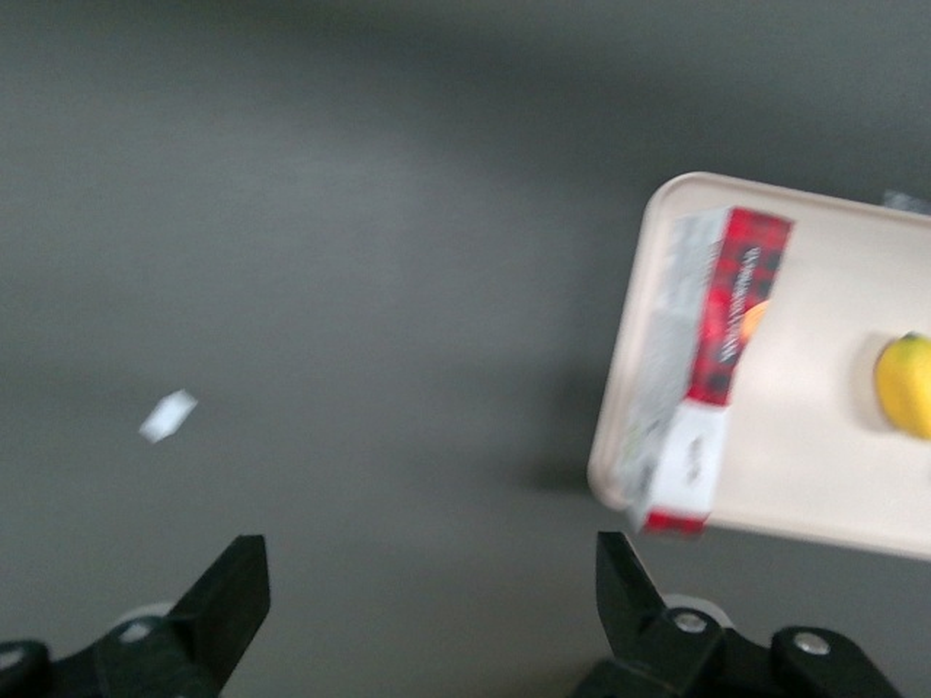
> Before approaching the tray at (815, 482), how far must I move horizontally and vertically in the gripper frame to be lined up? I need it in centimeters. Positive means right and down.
[30, 10]
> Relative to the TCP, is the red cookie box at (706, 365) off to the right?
yes
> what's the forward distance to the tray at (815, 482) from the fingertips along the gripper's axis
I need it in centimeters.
29
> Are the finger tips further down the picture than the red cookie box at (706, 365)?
yes
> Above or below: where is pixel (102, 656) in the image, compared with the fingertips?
below
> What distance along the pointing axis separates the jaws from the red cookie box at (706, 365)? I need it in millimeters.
185
